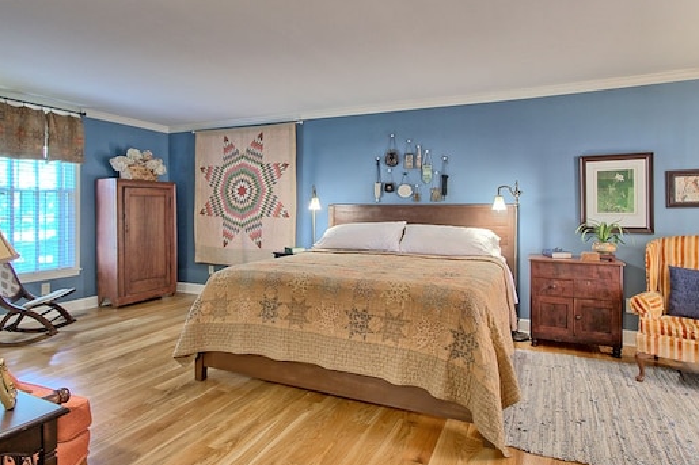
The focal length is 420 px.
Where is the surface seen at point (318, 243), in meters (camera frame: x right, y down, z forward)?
(-0.33, 0.11, 4.44)

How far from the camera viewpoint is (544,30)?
263cm

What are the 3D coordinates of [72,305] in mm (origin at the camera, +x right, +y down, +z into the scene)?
(-3221, 843, 4976)

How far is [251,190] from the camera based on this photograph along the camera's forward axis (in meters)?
5.44

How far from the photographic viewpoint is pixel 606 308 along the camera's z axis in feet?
11.0

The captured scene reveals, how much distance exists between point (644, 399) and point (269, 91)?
3921 mm

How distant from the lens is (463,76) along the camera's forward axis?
11.8 feet

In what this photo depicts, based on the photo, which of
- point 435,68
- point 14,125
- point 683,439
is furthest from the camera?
point 14,125

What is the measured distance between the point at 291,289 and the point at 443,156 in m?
2.47

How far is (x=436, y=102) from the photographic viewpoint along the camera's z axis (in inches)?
172

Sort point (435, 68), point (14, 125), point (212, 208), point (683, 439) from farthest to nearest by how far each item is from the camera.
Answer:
point (212, 208), point (14, 125), point (435, 68), point (683, 439)

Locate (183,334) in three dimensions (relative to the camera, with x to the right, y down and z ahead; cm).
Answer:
(-114, 70, 295)

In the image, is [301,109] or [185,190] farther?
[185,190]

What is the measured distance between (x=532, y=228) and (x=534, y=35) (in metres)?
1.95

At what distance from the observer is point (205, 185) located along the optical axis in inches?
227

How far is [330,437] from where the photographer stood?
2295 millimetres

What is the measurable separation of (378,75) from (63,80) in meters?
2.86

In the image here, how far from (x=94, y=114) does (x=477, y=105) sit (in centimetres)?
446

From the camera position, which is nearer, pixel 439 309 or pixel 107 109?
pixel 439 309

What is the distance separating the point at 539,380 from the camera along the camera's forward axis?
9.68 ft

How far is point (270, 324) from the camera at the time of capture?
9.02ft

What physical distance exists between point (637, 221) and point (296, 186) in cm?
359

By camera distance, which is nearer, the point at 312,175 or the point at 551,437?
the point at 551,437
